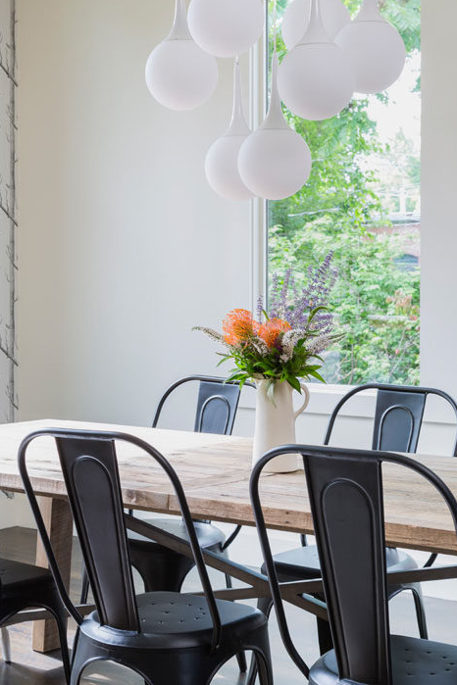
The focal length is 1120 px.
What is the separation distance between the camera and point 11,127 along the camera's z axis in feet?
18.0

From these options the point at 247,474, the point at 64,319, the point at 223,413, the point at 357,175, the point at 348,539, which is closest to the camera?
the point at 348,539

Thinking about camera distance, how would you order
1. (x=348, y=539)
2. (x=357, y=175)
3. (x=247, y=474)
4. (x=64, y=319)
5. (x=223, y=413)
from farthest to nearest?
1. (x=64, y=319)
2. (x=357, y=175)
3. (x=223, y=413)
4. (x=247, y=474)
5. (x=348, y=539)

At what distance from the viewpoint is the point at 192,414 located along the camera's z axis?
4.91 m

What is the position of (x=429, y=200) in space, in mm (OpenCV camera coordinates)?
(761, -540, 4242)

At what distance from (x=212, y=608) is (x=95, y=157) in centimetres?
327

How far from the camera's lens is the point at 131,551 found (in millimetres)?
3226

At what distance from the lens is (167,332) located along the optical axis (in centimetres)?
500

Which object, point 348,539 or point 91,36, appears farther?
point 91,36

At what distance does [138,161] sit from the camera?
5.05 meters

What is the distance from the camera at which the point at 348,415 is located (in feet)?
14.5

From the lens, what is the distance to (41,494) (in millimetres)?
2718

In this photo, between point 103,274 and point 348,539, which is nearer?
point 348,539

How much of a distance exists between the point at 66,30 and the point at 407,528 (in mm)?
3823

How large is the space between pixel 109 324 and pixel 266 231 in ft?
3.07

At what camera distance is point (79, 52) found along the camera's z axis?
5.23 metres

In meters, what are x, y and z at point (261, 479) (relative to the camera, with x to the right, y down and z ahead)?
(0.08, 0.33, 2.75)

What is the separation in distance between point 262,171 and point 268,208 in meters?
2.11

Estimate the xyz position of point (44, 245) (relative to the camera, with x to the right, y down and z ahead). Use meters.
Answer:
(-0.90, -0.47, 5.44)

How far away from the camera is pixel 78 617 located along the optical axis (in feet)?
8.21

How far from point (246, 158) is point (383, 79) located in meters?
0.40

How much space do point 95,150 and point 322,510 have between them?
3.51 m
